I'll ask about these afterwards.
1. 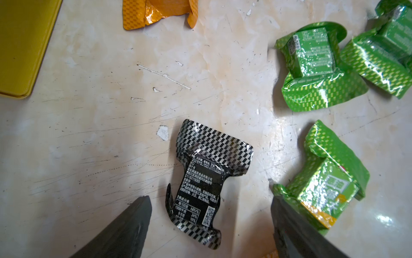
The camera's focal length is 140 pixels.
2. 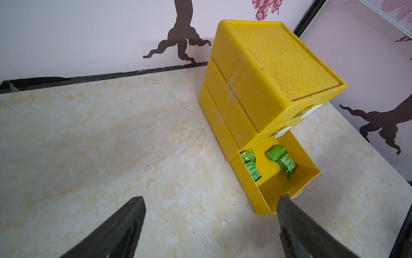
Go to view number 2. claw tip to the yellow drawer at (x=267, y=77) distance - 7 in
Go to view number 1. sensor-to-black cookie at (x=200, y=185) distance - 4 in
